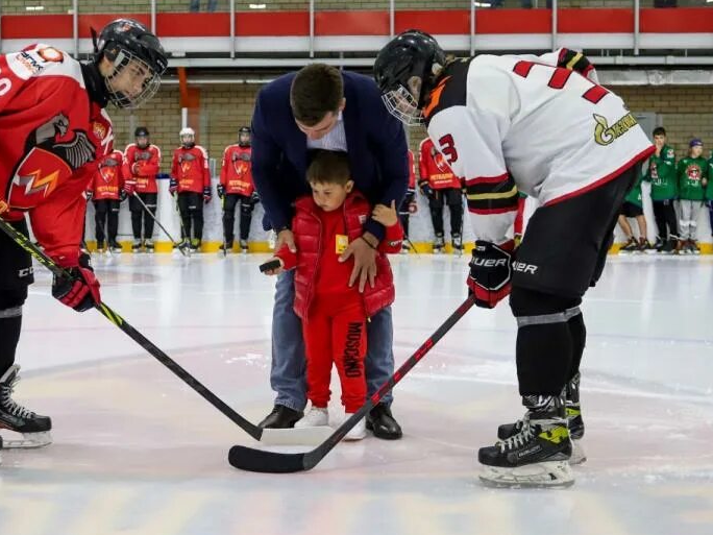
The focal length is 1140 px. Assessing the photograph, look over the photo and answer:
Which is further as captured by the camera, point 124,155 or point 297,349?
point 124,155

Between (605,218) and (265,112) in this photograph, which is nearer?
(605,218)

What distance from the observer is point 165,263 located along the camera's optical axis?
1138 centimetres

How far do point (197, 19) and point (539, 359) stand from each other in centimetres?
1217

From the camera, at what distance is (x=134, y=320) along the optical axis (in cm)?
585

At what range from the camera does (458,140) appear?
266cm

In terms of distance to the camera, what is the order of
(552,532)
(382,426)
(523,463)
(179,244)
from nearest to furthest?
(552,532)
(523,463)
(382,426)
(179,244)

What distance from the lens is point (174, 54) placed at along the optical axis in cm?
1449

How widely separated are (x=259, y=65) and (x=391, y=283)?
452 inches

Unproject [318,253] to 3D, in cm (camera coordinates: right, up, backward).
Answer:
(-11, 4, -333)

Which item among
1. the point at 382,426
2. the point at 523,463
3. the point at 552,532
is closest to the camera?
the point at 552,532

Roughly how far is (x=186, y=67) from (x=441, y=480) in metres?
12.4

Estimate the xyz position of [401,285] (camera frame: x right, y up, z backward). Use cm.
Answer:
(33, -13, -842)

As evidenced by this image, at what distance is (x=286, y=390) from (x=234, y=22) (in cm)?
1151

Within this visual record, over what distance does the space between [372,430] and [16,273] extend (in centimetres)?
109

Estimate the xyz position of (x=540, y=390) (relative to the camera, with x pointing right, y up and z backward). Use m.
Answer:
(0.44, -0.29, -2.80)

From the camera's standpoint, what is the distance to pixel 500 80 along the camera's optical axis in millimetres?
2716

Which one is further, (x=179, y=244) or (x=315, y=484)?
(x=179, y=244)

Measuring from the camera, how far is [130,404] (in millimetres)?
3618

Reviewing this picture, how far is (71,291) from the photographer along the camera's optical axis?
9.72 ft

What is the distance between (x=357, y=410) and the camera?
10.7ft

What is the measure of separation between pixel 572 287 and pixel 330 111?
786mm

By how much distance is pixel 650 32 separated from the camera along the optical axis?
14205 mm
